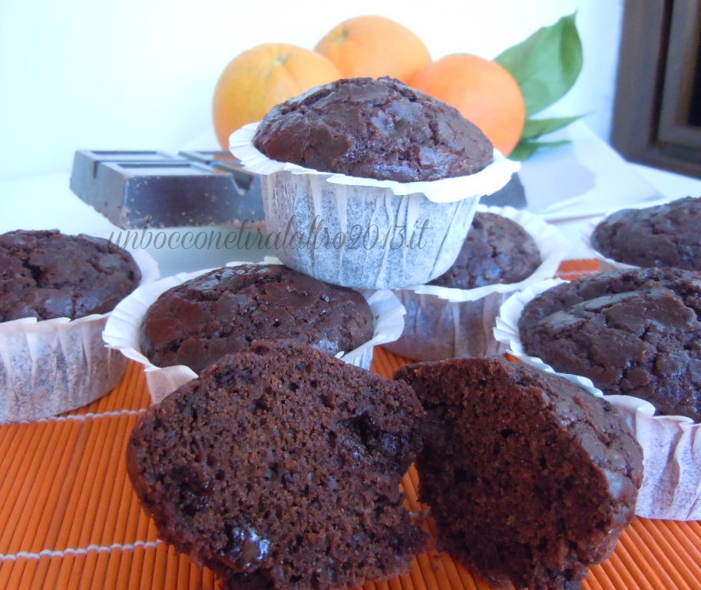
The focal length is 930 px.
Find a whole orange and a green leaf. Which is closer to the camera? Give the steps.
Whole orange: at (264, 83), depth ≈ 39.3 cm
Green leaf: at (546, 63), depth ≈ 46.8 cm
Compare the depths: 39.3 < 46.8
Answer: whole orange
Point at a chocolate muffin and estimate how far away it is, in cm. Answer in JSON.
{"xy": [373, 133], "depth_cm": 28.7}
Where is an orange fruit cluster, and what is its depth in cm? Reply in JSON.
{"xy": [371, 60], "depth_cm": 42.3}
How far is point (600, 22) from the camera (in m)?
0.475
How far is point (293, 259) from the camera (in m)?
0.312
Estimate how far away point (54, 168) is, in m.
0.472
